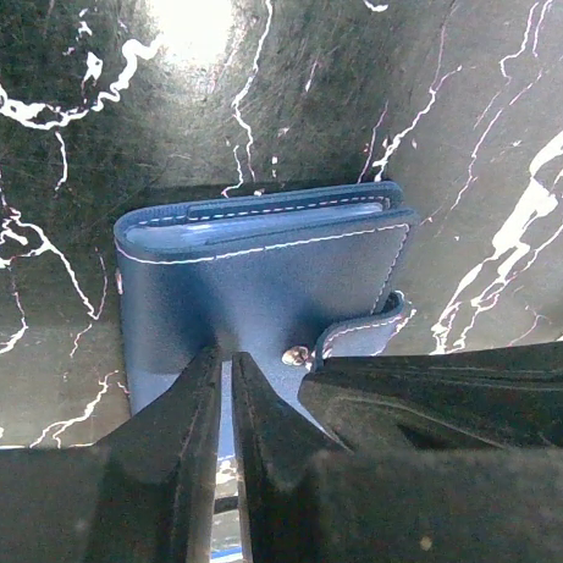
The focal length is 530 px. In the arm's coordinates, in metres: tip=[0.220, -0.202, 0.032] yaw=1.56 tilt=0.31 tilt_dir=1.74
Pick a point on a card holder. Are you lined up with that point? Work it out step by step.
Card holder: pixel (258, 274)
Where the gripper would land: (208, 319)
Error right in the image ≈ 0.010 m
Error up in the image ≈ 0.029 m
Image right, in the arm's axes = (cos(yaw), sin(yaw)) = (cos(1.56), sin(1.56)) = (0.011, 1.000)
Image up, in the arm's axes = (-sin(yaw), cos(yaw)) = (-1.000, 0.011)
Move = error right × image right + error up × image up = 0.010 × (0.011, 1.000) + 0.029 × (-1.000, 0.011) = (-0.029, 0.010) m
Goal = tip + move = (0.220, -0.202) + (-0.029, 0.010) = (0.191, -0.192) m
Distance to move = √((-0.029)² + 0.010²) = 0.031 m
Lined up (within 0.02 m)? 0.031 ≥ 0.02, so no
